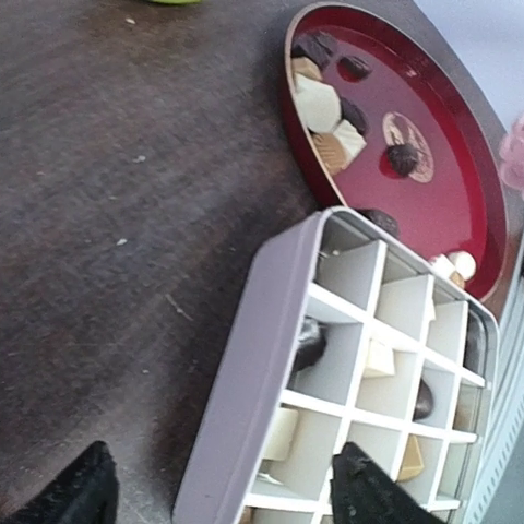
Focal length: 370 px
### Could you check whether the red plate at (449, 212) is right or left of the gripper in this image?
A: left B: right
B

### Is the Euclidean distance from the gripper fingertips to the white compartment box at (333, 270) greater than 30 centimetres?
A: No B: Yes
A

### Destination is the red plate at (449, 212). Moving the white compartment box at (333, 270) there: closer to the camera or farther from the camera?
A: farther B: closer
A

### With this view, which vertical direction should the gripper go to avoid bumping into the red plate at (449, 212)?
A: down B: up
A

